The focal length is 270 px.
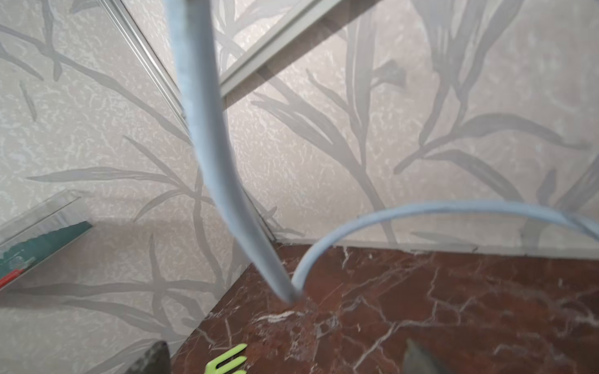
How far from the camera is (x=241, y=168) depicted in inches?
28.20

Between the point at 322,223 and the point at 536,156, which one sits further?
the point at 322,223

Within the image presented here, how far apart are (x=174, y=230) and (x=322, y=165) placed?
1.307 feet

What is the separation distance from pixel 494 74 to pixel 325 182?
12.46 inches

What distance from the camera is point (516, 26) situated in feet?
0.969

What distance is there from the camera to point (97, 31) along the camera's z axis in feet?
1.964

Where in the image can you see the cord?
[198,119]

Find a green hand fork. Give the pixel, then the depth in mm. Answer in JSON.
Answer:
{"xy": [217, 371], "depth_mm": 473}

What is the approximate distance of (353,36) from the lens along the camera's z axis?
1.263 feet

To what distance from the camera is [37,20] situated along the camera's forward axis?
0.530 m

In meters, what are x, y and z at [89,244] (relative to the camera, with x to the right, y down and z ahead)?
(-0.440, 0.113, 0.547)

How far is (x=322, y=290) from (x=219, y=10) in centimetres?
50.3

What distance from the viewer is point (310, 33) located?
416 millimetres

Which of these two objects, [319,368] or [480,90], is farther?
[319,368]

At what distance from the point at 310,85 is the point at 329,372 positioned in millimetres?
407

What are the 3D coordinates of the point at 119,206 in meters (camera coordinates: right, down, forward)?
(-0.404, 0.042, 0.591)

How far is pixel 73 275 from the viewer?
524 mm

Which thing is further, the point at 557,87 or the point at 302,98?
the point at 302,98

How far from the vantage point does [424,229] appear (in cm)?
49.4
